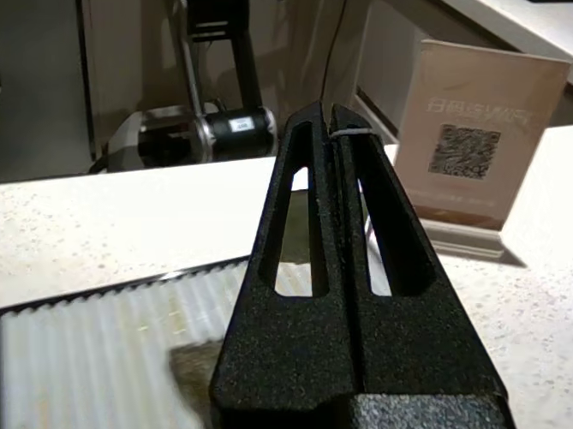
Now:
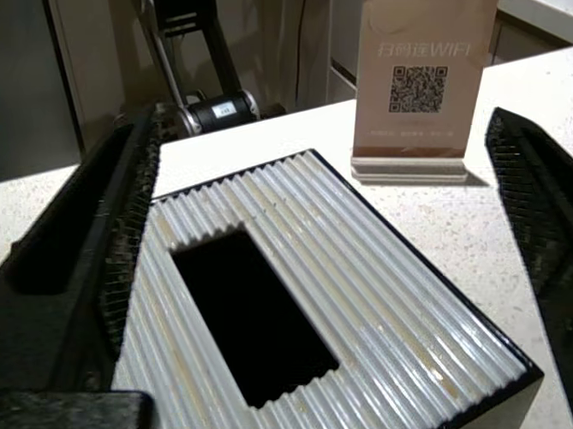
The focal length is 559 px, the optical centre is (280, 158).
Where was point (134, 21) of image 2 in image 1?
[163, 21]
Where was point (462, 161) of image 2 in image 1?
[499, 234]
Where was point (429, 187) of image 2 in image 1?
[461, 259]
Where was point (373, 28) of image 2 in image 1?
[427, 80]
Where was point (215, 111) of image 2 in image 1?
[232, 125]
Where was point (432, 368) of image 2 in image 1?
out of view
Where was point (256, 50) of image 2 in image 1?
[281, 66]
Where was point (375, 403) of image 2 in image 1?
out of view
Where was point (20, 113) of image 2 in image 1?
[34, 96]
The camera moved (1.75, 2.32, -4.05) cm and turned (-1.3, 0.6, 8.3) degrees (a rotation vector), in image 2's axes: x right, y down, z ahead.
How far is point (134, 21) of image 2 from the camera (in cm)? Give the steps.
Match in image 1: (163, 21)
Lens distortion: small
With the camera's turn undone = (163, 21) rotated by (1.3, -0.6, -8.3) degrees = (137, 26)
Disparity in y = 26 − 21 = 5 px, too small to triangulate
Depth ≈ 173.1 cm
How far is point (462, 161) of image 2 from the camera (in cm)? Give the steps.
Match in image 1: (499, 234)
Lens distortion: small
With the camera's turn undone = (499, 234) rotated by (1.3, -0.6, -8.3) degrees = (500, 189)
Disparity in x = 500 − 462 = 38 px
Pixels from centre = 500 − 280 = 220 px
Depth = (focal length × move right − pixels from centre × move ahead) / disparity = (559 × 1.75 − 220 × (-4.05)) / 38 = (978.25 − (-891)) / 38 = 1869.25 / 38 = 49.2 cm
